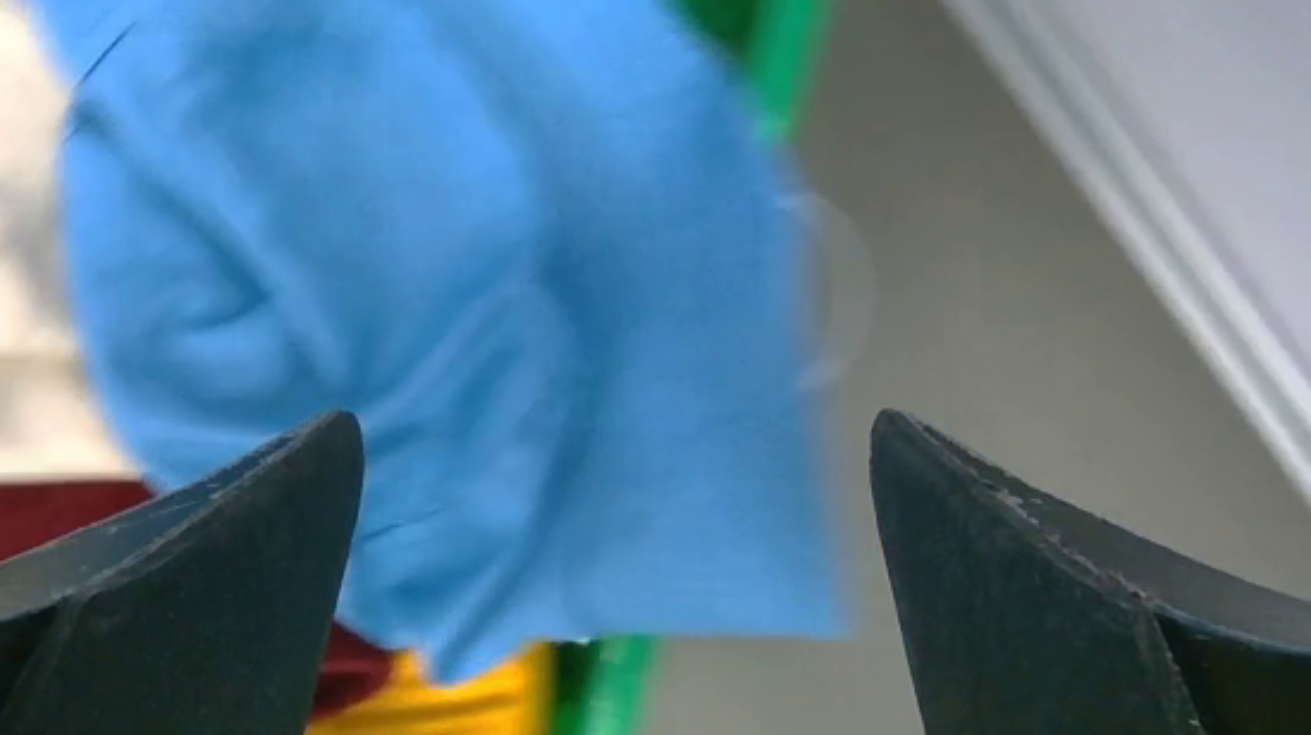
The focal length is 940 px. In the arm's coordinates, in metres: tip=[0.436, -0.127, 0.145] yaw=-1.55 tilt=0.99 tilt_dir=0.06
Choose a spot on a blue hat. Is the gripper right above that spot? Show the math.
Blue hat: at (423, 201)
Spot straight below the gripper: (629, 430)
Error right in the picture ≈ -0.045 m
Error up in the picture ≈ 0.049 m
Picture right, in the arm's axes = (cos(yaw), sin(yaw)) = (cos(-1.55), sin(-1.55)) = (0.021, -1.000)
Picture up, in the arm's axes = (-sin(yaw), cos(yaw)) = (1.000, 0.021)
Move = error right × picture right + error up × picture up = -0.045 × (0.021, -1.000) + 0.049 × (1.000, 0.021) = (0.048, 0.046) m
Target = tip + move = (0.436, -0.127) + (0.048, 0.046) = (0.484, -0.081) m
Distance to move = √(0.048² + 0.046²) = 0.066 m
Lined up (within 0.02 m)? 0.066 ≥ 0.02, so no
